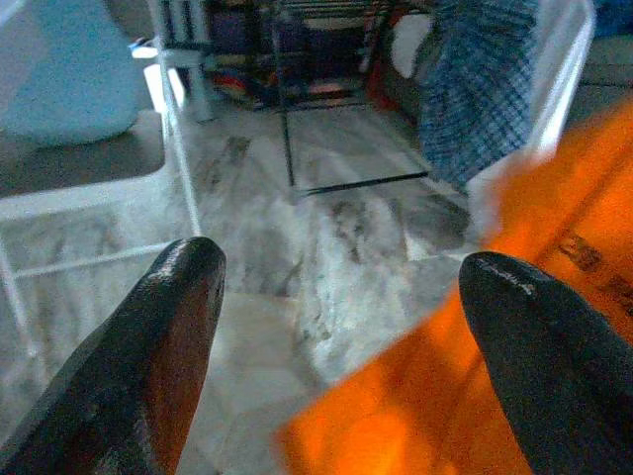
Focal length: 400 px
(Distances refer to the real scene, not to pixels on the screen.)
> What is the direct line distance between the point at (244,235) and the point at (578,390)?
Around 115.2 centimeters
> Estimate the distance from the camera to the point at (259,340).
Around 92.1 centimeters
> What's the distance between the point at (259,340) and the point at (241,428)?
Around 19.5 centimeters
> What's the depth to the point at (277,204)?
Around 130.0 centimeters
